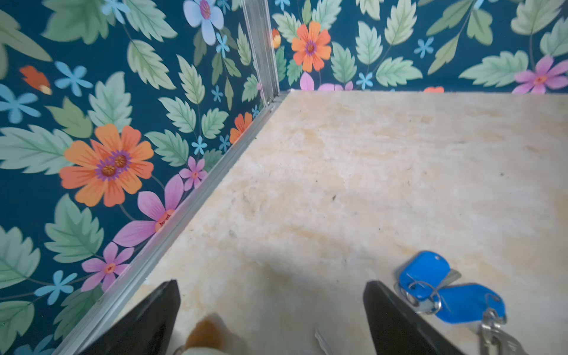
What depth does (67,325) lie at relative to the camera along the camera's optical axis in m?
0.232

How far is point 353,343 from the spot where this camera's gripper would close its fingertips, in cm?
10.3

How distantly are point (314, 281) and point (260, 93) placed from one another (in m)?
0.401

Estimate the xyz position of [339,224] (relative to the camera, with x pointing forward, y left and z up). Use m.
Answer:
(0.218, -0.068, -0.048)

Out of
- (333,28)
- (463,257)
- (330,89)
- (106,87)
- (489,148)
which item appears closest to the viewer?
(463,257)

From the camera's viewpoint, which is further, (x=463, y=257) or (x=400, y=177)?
(x=400, y=177)

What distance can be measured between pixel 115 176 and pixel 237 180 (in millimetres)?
154

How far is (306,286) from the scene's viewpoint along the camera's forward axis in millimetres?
182

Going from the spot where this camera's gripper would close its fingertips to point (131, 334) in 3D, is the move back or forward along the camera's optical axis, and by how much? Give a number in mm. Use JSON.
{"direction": "back", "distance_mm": 31}

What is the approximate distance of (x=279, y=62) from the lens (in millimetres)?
463

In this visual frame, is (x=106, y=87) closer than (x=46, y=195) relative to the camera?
No

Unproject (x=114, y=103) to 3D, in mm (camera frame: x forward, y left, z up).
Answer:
(238, 195, 84)

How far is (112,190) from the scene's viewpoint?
0.250m

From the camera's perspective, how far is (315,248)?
0.204 m

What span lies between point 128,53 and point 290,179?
0.818ft

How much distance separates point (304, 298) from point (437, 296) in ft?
0.346

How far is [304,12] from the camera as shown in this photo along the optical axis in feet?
1.255

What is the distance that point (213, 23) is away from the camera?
1.111ft

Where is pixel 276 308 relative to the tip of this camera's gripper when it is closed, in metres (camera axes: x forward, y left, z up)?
(0.079, 0.001, -0.057)

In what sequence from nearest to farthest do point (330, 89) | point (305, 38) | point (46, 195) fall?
point (46, 195)
point (305, 38)
point (330, 89)

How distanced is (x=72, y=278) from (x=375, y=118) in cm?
46.6

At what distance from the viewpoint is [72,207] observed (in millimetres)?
220

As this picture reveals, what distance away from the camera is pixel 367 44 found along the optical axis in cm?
36.4

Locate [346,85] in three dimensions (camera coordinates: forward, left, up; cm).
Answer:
(42.7, -14.8, 18.7)

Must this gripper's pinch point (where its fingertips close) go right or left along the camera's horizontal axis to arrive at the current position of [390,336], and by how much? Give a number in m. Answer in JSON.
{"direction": "right", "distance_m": 0.045}

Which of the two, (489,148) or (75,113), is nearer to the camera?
(75,113)
